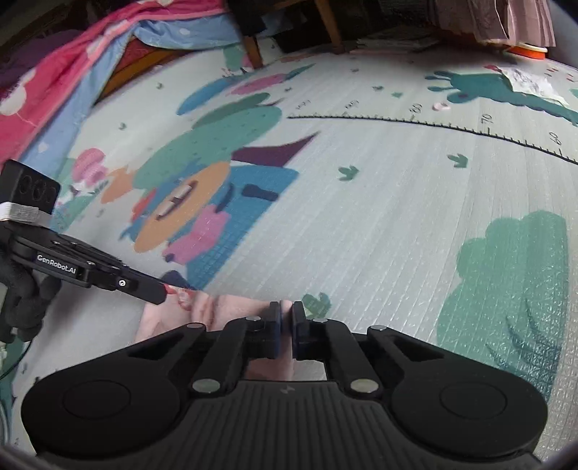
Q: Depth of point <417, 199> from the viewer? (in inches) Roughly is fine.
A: around 8 in
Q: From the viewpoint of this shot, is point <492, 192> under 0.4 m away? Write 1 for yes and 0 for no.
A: 1
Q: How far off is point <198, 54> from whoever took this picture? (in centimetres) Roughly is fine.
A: around 75 cm
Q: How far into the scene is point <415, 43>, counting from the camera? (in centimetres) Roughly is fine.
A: around 49 cm
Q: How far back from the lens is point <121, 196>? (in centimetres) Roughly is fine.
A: around 47 cm
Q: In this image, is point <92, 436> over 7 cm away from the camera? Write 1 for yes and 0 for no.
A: 0
